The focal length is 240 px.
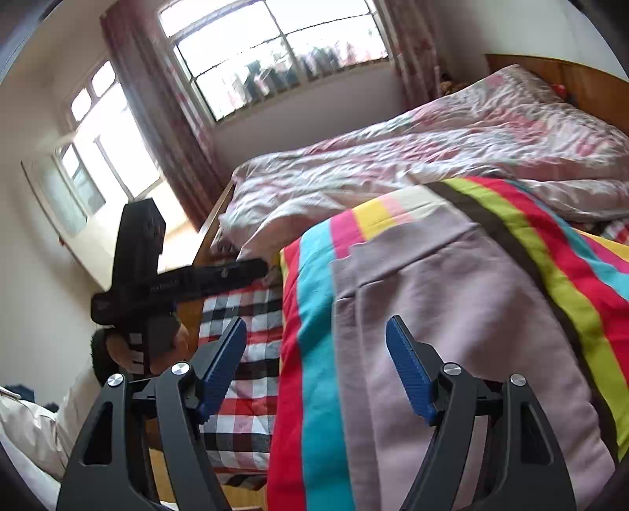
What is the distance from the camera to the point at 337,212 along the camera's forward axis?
59.2 cm

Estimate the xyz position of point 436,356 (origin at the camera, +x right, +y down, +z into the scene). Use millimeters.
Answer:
(47, 38, 81)

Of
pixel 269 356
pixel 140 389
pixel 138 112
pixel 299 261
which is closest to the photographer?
pixel 140 389

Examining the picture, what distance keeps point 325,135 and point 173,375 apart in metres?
1.957

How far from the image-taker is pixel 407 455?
0.127 m

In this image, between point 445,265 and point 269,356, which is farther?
point 269,356

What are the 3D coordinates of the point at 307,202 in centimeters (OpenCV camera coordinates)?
(-2.1, -15.0, 61.8)

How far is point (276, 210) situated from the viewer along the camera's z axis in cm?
64.8

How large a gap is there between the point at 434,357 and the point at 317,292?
20.7 centimetres

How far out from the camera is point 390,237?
0.856 ft

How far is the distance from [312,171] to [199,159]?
1222mm

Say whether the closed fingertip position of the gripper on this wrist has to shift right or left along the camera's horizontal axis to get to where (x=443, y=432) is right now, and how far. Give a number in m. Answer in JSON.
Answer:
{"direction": "right", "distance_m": 0.034}

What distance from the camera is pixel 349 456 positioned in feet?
0.480

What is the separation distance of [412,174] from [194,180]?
178.2 cm

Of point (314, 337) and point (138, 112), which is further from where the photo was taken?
point (138, 112)

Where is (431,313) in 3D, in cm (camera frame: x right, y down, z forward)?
(10.1, 4.6, 18.9)

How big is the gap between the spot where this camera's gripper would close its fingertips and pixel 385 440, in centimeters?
11.9

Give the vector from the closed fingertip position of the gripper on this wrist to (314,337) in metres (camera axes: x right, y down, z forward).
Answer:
(-0.002, 0.045, 0.122)

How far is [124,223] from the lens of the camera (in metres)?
0.165

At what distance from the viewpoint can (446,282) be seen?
0.200 m

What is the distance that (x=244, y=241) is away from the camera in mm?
687

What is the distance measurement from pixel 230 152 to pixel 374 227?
1.850 m

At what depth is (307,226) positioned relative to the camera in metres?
0.615

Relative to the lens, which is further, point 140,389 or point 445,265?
point 445,265

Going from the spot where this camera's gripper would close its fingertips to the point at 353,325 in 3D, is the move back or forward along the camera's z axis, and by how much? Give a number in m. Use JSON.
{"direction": "forward", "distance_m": 0.093}

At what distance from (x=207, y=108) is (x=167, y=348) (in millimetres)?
2184

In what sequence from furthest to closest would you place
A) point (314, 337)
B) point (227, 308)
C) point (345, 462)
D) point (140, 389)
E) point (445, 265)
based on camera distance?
point (227, 308) → point (314, 337) → point (445, 265) → point (345, 462) → point (140, 389)
